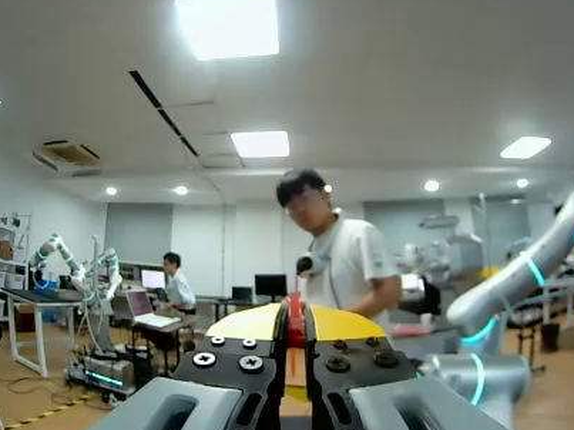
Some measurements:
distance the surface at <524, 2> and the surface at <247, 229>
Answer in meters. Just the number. 5.1
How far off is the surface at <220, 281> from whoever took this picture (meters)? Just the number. 5.2
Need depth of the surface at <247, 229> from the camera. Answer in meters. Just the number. 5.4
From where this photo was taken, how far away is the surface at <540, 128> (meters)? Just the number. 2.7
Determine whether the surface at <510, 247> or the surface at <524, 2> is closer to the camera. surface at <524, 2>
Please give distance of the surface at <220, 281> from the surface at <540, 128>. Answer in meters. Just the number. 5.5
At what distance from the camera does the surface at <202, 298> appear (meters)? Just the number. 4.9
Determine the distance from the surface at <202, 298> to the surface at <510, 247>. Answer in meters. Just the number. 5.5
